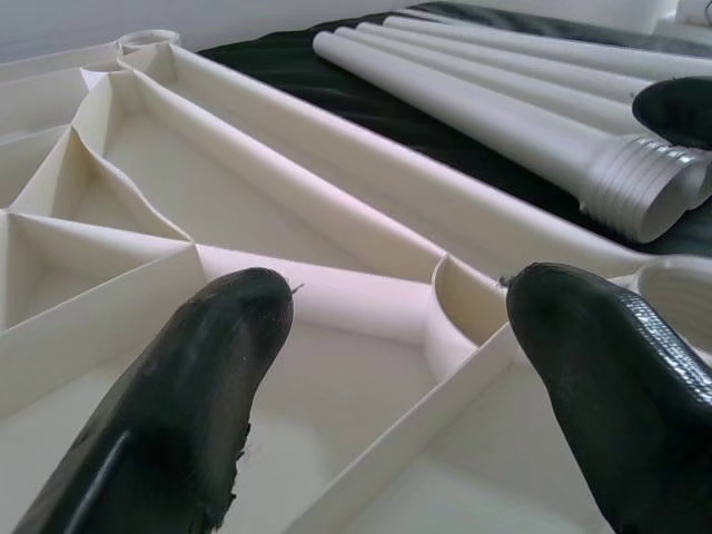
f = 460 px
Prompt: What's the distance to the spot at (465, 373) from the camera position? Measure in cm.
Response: 16.7 cm.

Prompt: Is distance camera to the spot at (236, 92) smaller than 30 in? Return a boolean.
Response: True

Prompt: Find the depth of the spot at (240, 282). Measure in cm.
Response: 8.6 cm.

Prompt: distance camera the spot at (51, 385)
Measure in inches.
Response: 7.6 in.

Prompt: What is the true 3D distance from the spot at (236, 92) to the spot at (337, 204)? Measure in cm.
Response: 18.0 cm.

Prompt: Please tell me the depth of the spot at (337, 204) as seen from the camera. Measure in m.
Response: 0.244 m.

